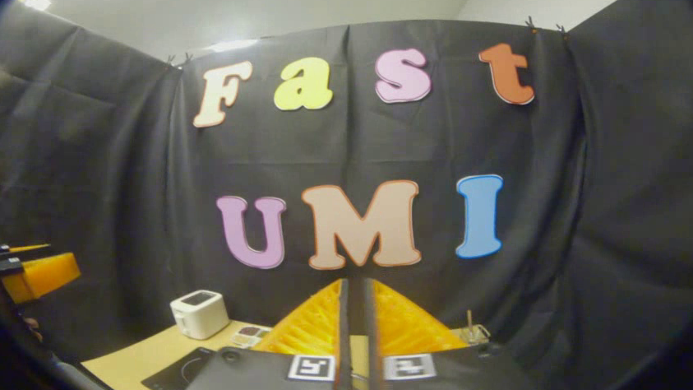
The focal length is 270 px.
The white box @ (199, 313) and the spot at pixel (227, 228): how much farther off is the second one? Give it in cm. Roughly is fine. Number only.
19

how far away is the spot at pixel (489, 97) from the camera in this shot
Give it in cm. Roughly is fine. Number only.
79

Camera-to-spot at pixel (222, 277) range? Give it in cm. Roughly is fine. Number only.
92

What depth would a depth sensor at the camera report for the spot at pixel (526, 120)? Give it in cm. Roughly is fine. Number only.
77

What's the camera depth reading for the spot at pixel (305, 89)? Give it in cm. Roughly is fine. Number only.
88

how far away is the spot at pixel (420, 273) from the camera in this shot
Give it in cm. Roughly is fine. Number only.
83

Estimate the distance between the camera and the spot at pixel (521, 336). Give it in cm. Roughly is fine. Number only.
75

